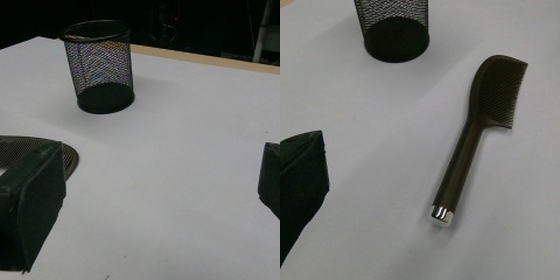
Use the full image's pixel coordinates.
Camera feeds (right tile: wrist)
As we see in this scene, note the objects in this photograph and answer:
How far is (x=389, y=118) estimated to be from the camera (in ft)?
0.872

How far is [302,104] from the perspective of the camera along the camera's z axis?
0.917ft

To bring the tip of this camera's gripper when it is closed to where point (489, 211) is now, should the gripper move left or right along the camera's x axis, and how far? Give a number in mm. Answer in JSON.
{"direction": "right", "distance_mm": 43}

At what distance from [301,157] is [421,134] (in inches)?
7.12

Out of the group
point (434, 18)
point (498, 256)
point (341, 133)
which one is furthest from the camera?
point (434, 18)

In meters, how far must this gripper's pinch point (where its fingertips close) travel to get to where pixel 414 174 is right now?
0.127

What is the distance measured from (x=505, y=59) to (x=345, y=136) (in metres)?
0.204

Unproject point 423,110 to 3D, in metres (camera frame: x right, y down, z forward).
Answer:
(0.005, -0.032, 0.269)

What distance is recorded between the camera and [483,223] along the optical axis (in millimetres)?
207

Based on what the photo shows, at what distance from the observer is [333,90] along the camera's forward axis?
289 millimetres

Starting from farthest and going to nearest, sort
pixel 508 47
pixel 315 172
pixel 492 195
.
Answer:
pixel 508 47 > pixel 492 195 > pixel 315 172

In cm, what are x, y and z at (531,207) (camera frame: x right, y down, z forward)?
(9.6, 5.8, 21.2)

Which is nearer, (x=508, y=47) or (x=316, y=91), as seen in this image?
(x=316, y=91)

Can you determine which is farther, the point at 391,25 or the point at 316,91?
the point at 316,91

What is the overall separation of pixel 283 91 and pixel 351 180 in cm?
14.0

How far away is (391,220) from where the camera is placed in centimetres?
21.2

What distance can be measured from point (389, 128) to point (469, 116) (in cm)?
8.2

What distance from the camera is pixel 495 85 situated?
0.902 ft

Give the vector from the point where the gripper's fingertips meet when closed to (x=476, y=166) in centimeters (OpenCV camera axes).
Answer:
(3.7, 2.2, 12.3)

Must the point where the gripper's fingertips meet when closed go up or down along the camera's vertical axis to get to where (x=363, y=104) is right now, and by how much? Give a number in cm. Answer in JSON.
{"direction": "up", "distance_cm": 4.0}

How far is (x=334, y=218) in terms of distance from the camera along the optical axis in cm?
21.5

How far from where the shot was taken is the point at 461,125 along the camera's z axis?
25.8cm

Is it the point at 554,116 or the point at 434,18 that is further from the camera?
the point at 434,18

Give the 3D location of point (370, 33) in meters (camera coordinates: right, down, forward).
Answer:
(-0.054, -0.118, 0.283)

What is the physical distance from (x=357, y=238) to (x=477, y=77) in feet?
0.660

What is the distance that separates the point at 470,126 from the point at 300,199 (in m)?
0.186

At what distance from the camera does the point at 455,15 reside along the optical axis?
0.352 meters
